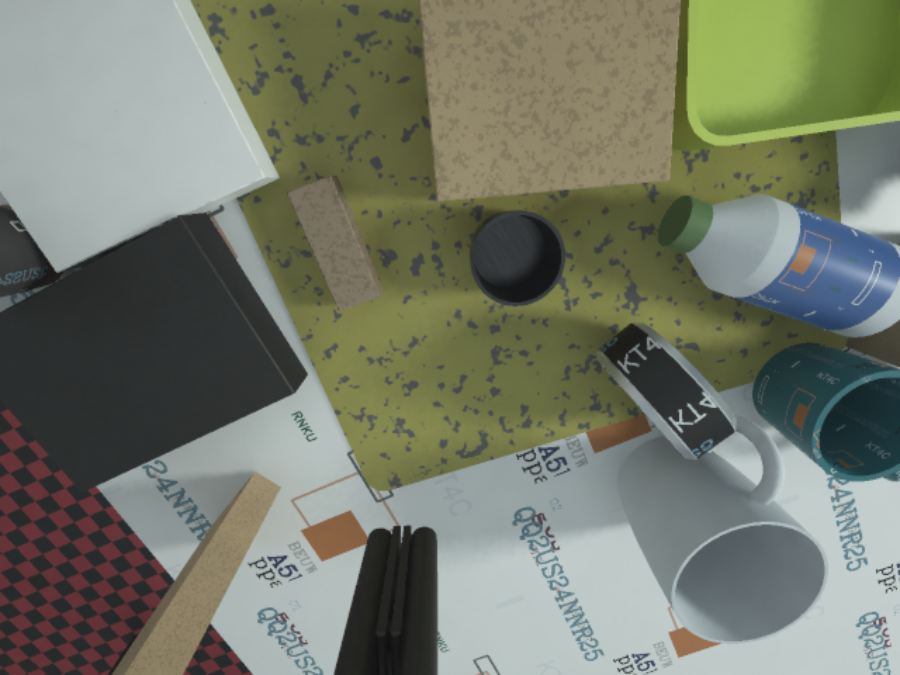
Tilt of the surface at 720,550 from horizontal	86 deg
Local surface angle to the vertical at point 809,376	4 deg
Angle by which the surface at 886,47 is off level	1 deg
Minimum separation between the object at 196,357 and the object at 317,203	5 cm
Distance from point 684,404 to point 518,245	13 cm
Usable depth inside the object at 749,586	10 cm
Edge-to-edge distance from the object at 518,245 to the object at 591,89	1 cm
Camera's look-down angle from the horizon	72 deg
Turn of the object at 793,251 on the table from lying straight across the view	19 deg
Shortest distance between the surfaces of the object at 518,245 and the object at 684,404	5 cm
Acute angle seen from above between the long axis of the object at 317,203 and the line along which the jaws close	72 deg
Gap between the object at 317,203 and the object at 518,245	6 cm
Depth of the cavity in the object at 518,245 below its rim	3 cm
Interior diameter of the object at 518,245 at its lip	5 cm
